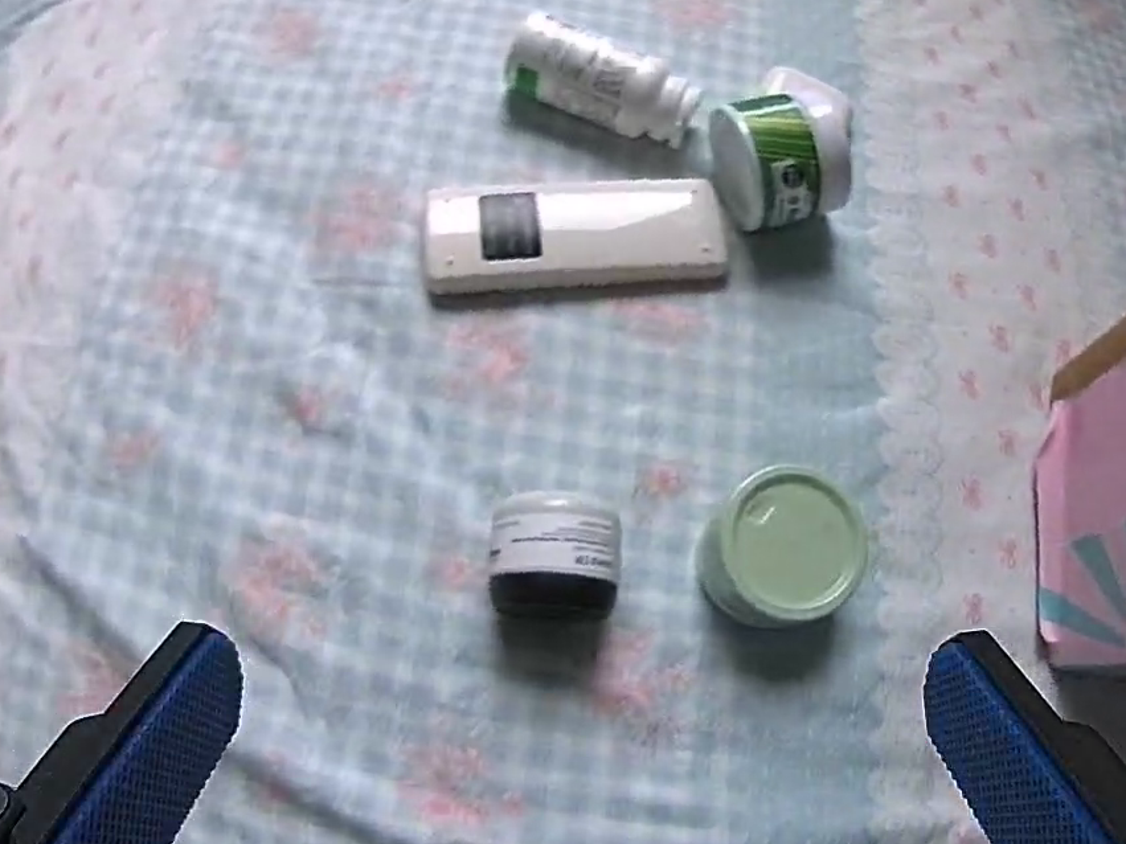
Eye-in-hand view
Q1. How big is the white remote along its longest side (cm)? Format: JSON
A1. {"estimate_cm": 15.2}

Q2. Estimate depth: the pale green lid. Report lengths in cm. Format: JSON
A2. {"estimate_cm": 33.7}

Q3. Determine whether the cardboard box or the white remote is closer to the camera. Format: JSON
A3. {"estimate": "cardboard box"}

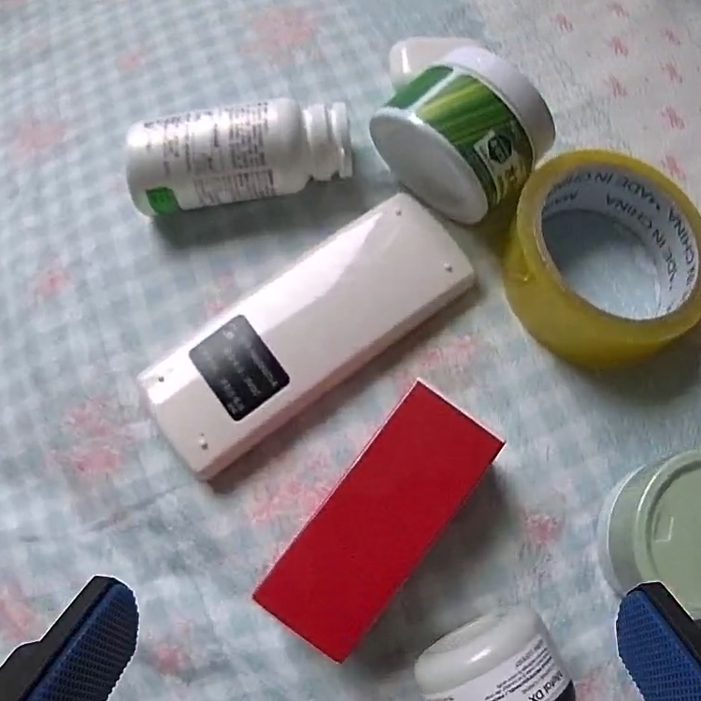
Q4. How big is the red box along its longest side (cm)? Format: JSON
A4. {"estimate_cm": 9.9}

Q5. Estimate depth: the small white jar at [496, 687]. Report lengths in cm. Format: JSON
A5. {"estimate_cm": 18.4}

